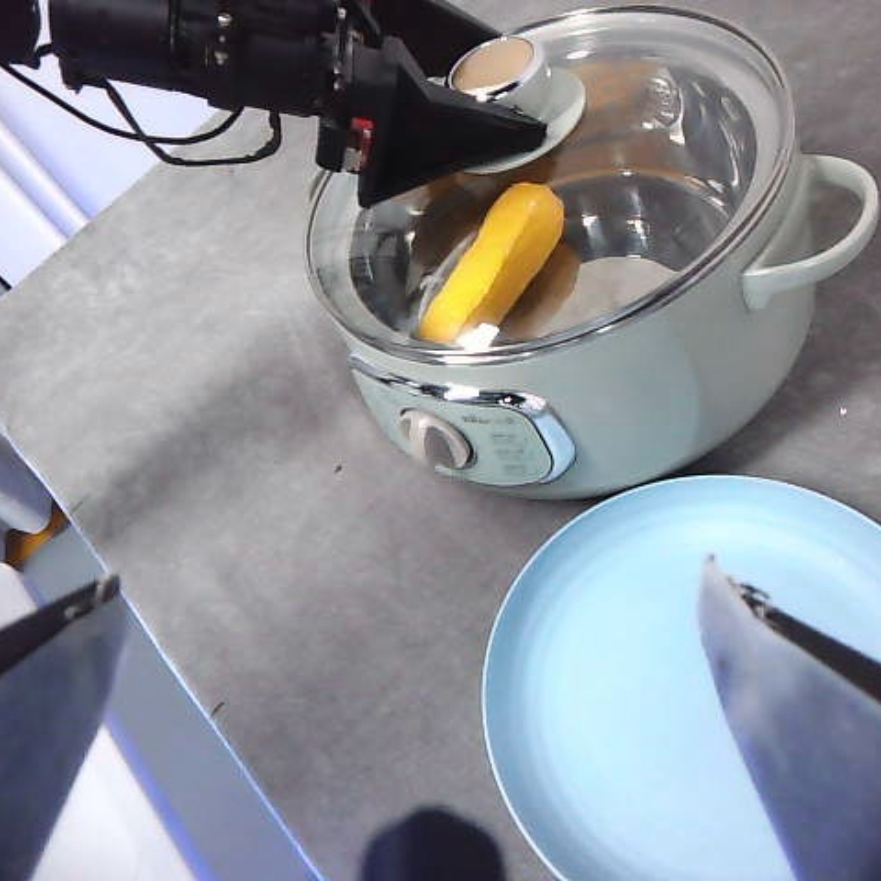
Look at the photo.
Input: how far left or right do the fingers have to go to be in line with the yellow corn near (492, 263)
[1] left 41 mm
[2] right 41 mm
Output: [2]
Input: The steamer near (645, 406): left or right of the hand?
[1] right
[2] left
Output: [1]
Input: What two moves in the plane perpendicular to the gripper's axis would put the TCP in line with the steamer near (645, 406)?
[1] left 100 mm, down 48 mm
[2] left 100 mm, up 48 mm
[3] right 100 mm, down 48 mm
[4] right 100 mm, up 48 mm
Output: [3]
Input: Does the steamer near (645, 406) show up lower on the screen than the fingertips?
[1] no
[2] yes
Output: [1]
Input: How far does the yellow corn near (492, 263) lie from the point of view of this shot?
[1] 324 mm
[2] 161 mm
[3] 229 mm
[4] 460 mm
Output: [4]
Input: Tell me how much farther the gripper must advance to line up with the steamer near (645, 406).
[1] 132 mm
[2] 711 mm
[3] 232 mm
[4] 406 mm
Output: [3]
